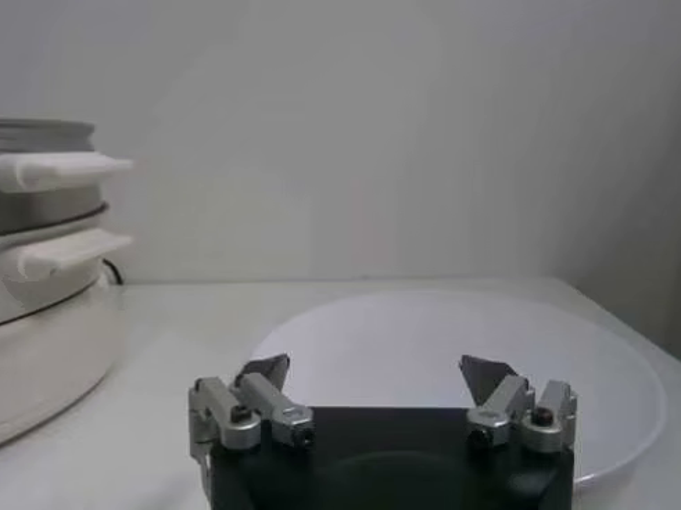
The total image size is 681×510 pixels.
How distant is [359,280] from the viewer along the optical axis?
0.68m

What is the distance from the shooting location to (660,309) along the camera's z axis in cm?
67.4

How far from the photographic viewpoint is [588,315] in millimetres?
525

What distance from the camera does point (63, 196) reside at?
0.34m

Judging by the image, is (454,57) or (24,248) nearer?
(24,248)

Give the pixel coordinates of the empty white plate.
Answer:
(461, 347)

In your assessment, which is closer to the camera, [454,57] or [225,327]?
[225,327]

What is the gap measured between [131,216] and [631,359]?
63.4 cm

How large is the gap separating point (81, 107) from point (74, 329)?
1.329ft

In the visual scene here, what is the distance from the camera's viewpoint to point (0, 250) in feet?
0.98

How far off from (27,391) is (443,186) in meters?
0.52

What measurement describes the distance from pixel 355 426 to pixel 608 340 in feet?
1.08

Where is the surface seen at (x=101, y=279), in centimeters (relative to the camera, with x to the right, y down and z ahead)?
(-21.7, 2.2, 41.8)

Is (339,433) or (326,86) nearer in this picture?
(339,433)

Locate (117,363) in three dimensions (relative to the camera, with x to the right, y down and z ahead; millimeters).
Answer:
(-215, 105, 443)

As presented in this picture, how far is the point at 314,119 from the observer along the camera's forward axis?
0.62 meters

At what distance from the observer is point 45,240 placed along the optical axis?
32.4 cm

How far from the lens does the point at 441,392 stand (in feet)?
1.21
